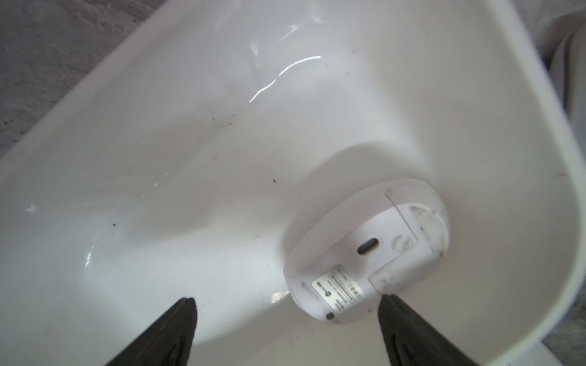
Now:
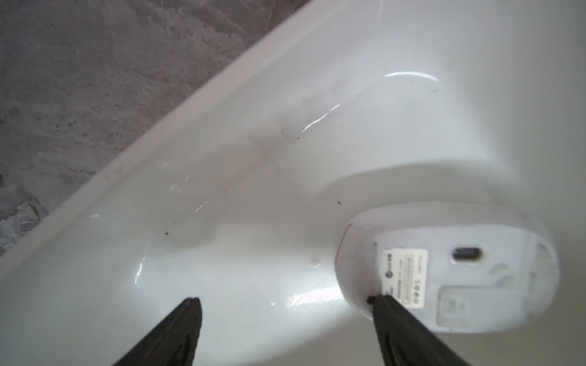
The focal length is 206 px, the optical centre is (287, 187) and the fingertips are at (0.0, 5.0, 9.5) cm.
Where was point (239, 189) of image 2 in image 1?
[181, 177]
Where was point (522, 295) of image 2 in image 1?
[426, 244]
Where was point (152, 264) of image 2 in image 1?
[104, 257]
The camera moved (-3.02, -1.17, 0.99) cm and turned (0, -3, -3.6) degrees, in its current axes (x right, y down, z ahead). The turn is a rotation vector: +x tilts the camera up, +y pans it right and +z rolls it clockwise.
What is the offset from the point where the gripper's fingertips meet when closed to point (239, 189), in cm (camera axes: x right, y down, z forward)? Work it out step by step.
Match in image 1: (181, 177)
Lens distortion: small
With the camera's turn undone = (181, 177) rotated by (0, 3, 3.6) degrees = (195, 171)
Disparity in x = 195 − 239 = -44 px
Pixels from centre = 195 − 287 = -92 px
Depth = (focal length × move right − pixels from centre × move ahead) ÷ disparity = (206 × (-3.02) − (-92) × 0.99) ÷ (-44) = (-622.12 − (-91.08)) ÷ (-44) = -531.04 ÷ (-44) = 12.1 cm
Right of the camera = (x − centre x) × depth ÷ focal length = (239 − 287) × 12.1 ÷ 206 = -2.8 cm
Down from the camera = (y − centre y) × depth ÷ focal length = (189 − 187) × 12.1 ÷ 206 = 0.1 cm
From the fingertips = (right, down, depth) − fingertips = (-2.8, 0.1, 12.1) − (0.0, 5.0, 9.5) = (-2.8, -4.9, 2.6) cm
Between the fingers? no
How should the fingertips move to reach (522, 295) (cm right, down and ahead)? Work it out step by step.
Match in image 1: (426, 244)
Lens distortion: small
With the camera's turn undone = (426, 244) rotated by (0, 3, 3.6) degrees = (438, 255)
Disparity in x = 438 − 522 = -84 px
Pixels from centre = 438 − 287 = 151 px
Depth = (focal length × move right − pixels from centre × move ahead) ÷ disparity = (206 × (-3.02) − 151 × 0.99) ÷ (-84) = (-622.12 − 149.49) ÷ (-84) = -771.61 ÷ (-84) = 9.2 cm
Right of the camera ≈ 10.6 cm
Down from the camera ≈ 4.5 cm
From the fingertips = (right, down, depth) − fingertips = (10.6, 4.5, 9.2) − (0.0, 5.0, 9.5) = (10.6, -0.5, -0.3) cm
Between the fingers? no
